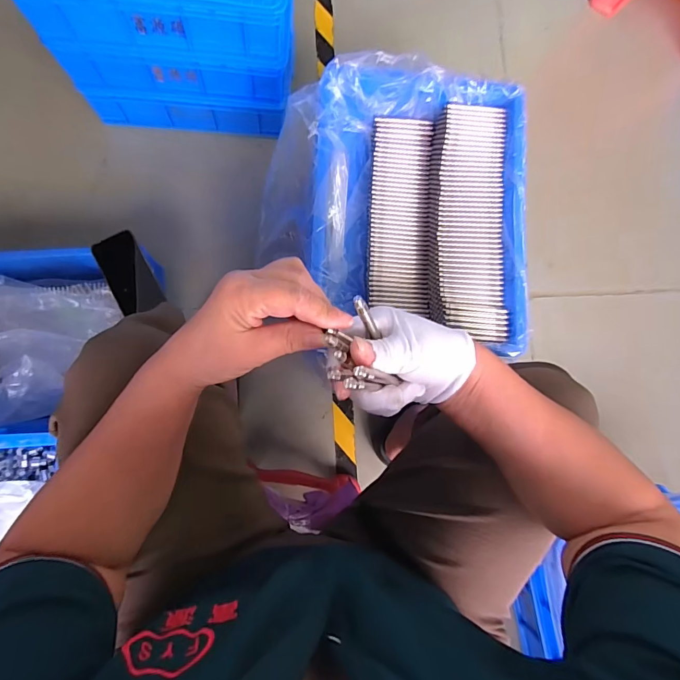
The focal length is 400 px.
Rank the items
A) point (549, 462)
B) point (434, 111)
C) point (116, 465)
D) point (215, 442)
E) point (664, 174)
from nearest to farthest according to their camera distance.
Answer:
point (116, 465) < point (549, 462) < point (215, 442) < point (434, 111) < point (664, 174)

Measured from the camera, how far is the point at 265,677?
18.2cm

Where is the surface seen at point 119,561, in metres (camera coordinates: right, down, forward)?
(-0.181, 0.181, 0.320)

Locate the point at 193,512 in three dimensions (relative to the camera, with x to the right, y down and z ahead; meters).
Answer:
(-0.143, 0.168, 0.384)

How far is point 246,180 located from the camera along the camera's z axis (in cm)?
85.8

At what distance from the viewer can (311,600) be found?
0.25 m

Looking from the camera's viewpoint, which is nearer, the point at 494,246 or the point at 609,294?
the point at 494,246

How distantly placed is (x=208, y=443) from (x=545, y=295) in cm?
79.9

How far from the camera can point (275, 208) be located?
2.117 ft

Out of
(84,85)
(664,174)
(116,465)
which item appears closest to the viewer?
(116,465)

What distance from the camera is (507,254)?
594 mm

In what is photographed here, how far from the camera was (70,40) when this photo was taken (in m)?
0.62

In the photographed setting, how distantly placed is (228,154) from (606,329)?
94.0 centimetres

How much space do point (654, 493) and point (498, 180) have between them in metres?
0.46

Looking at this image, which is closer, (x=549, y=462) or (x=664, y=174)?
(x=549, y=462)

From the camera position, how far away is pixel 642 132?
1.07m

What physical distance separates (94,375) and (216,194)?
617mm

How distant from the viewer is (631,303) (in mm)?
969

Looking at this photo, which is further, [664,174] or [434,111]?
[664,174]

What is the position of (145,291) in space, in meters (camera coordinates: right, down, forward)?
(-0.341, -0.084, 0.680)

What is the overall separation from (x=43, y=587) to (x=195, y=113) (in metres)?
0.84

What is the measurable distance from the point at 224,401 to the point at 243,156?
633 mm

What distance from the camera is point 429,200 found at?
0.65m
